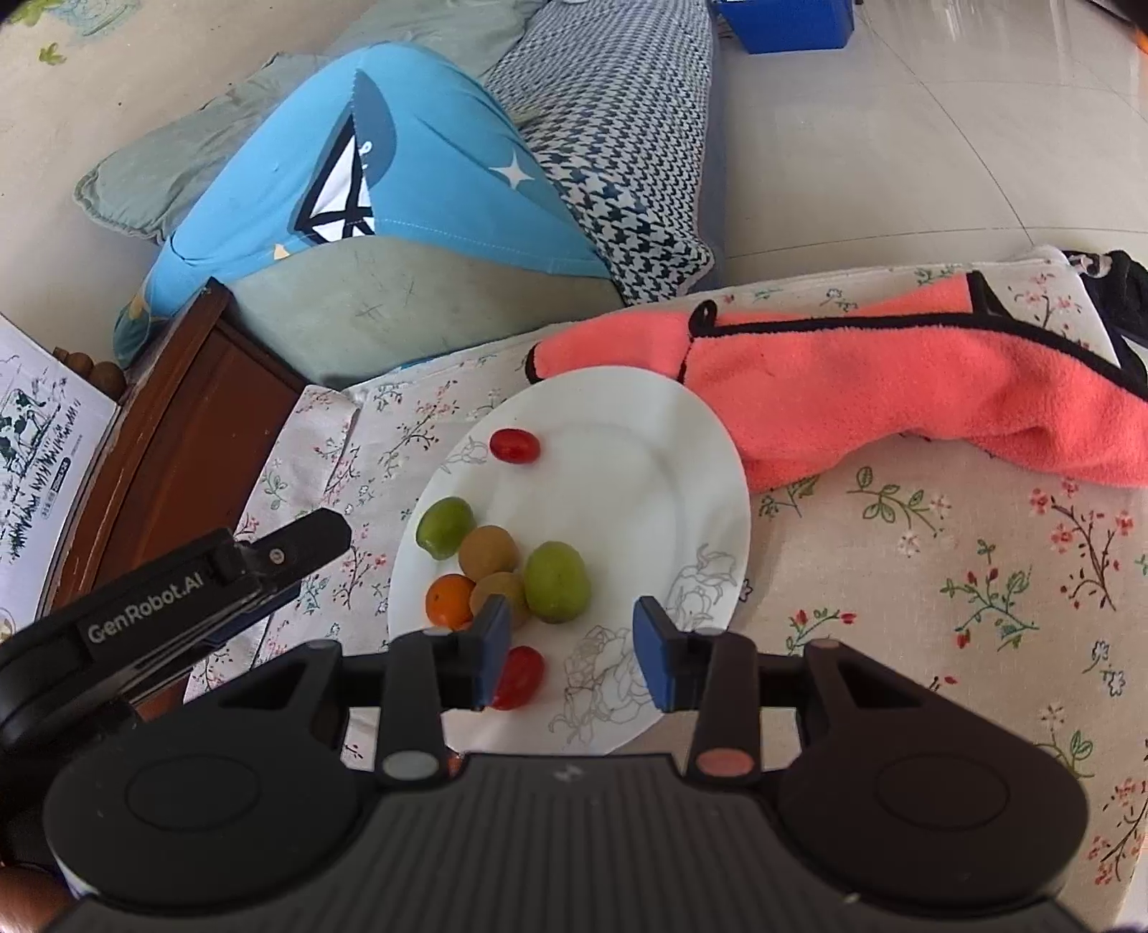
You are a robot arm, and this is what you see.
Judging by the image, how wide do you think the round brown fruit located at <488, 552> is (m)?

0.029

Estimate the larger green fruit located at <556, 578>'s real width, not how big it looks in the image. Give it in m.

0.028

how far is the white plate located at <636, 477> from the orange located at <448, 597> in real life
Give it in m.

0.107

Measure the round brown fruit located at <488, 552> to the larger green fruit located at <556, 578>, straight line. Give it in m.

0.045

